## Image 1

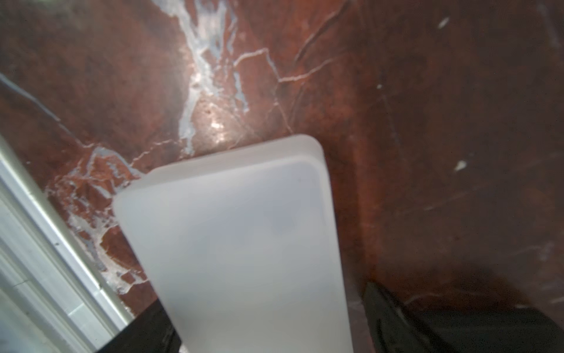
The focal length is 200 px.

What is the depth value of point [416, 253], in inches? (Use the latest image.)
3.3 inches
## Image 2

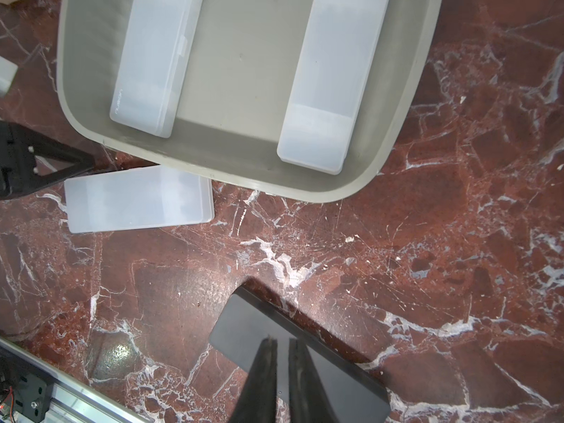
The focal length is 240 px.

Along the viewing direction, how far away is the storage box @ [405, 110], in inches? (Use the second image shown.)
7.3 inches
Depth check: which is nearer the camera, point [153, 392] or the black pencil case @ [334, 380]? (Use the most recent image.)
the black pencil case @ [334, 380]
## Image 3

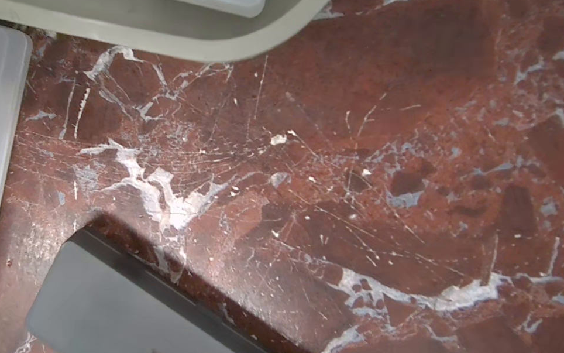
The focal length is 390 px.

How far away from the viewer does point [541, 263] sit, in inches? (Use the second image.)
8.8 inches
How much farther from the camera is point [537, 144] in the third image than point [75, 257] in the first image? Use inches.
5.6 inches
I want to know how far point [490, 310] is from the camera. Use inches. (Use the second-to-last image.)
9.2 inches
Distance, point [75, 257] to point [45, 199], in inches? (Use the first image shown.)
1.3 inches
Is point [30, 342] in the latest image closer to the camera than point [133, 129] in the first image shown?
no
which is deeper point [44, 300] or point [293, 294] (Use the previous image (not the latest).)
point [44, 300]
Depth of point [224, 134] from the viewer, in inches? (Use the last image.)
9.4 inches
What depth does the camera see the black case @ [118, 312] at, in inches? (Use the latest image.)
8.9 inches
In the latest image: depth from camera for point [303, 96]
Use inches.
9.4 inches
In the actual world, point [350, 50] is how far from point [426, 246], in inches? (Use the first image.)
3.1 inches
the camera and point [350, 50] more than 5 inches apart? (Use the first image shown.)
no
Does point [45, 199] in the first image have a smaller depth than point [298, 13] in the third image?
yes
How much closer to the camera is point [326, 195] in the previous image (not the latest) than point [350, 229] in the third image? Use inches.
2.0 inches
